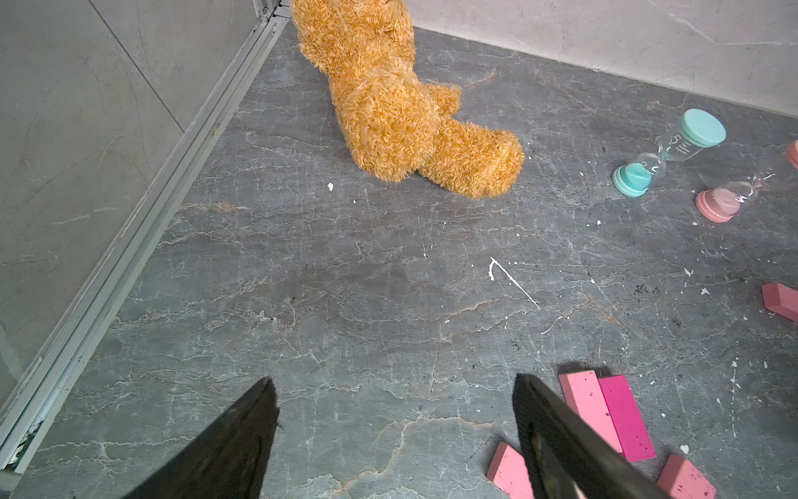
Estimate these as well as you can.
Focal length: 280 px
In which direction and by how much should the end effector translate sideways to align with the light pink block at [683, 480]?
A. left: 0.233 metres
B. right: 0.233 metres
B
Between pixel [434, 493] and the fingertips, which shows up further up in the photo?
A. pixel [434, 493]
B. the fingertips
B
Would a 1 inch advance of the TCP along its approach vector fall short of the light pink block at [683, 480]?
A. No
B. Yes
B
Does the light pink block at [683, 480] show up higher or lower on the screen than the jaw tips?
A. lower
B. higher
A
